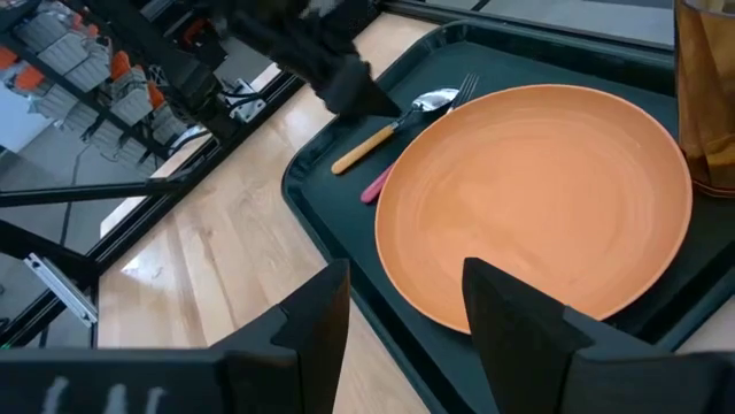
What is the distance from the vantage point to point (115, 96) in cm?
248.7

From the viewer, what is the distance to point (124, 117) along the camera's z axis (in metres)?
2.504

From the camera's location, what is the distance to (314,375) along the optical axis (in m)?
0.067

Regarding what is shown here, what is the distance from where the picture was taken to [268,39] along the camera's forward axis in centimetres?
36.9

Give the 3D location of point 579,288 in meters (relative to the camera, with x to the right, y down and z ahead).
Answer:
(0.145, 0.054, 0.255)

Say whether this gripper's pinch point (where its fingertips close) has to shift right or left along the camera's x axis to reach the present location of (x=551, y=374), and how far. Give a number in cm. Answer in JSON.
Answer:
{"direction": "right", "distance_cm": 2.1}

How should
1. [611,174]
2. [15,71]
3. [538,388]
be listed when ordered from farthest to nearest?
[15,71] > [611,174] > [538,388]

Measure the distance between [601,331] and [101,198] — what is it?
2.416ft

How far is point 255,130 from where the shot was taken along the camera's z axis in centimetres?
69.4

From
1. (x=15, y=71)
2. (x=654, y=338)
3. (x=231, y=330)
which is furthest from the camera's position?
(x=15, y=71)

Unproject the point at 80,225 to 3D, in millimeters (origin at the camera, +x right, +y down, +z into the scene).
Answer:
(-2342, 131, 2995)

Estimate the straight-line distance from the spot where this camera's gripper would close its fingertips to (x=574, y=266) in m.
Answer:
0.218

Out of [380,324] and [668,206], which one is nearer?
[668,206]

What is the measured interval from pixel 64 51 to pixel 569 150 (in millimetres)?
2858

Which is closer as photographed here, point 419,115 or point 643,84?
point 643,84

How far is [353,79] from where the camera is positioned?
1.158ft

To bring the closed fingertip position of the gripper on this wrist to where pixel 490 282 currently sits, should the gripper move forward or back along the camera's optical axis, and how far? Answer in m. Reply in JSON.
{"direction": "back", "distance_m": 0.022}

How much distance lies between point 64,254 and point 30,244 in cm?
5.0

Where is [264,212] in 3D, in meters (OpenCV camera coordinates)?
(-0.151, 0.003, 0.540)

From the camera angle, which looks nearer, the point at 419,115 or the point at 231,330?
the point at 231,330

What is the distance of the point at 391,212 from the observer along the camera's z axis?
14.88 inches

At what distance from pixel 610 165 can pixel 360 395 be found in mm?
286

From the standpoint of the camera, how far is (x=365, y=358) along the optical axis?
33.9 centimetres

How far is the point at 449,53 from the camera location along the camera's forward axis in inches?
20.60

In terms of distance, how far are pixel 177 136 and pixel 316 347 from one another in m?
3.171

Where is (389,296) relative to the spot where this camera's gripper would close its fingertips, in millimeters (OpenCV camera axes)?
(10, 64, 249)

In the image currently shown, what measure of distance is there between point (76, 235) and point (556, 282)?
364.0cm
